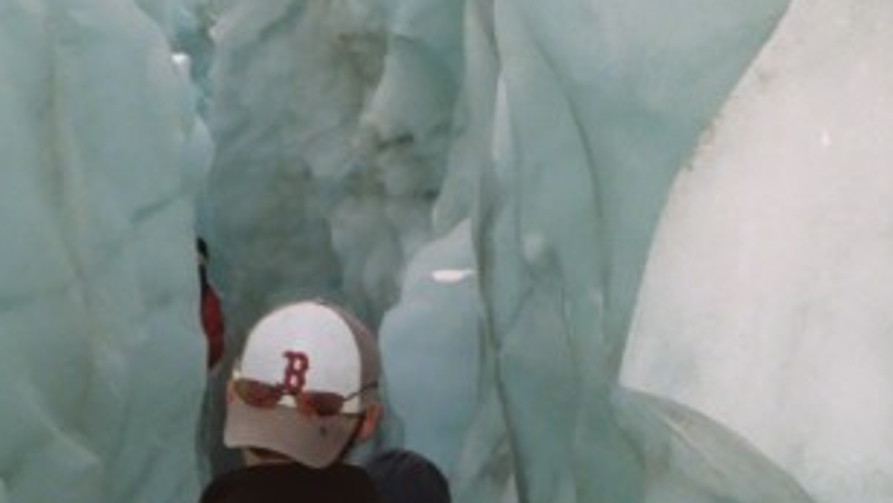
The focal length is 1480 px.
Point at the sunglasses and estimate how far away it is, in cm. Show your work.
Position in the image: (295, 399)
Edges: (231, 388), (362, 408)
Apparent size = √((362 − 231)² + (408 − 388)²) = 133 px
Actual size ≈ 15.0 cm
Distance from the camera = focal length × actual size ÷ apparent size = 1480 × 15.0 ÷ 133 = 166.9 cm
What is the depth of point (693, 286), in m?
1.241
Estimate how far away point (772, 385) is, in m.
1.156
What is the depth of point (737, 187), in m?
1.233
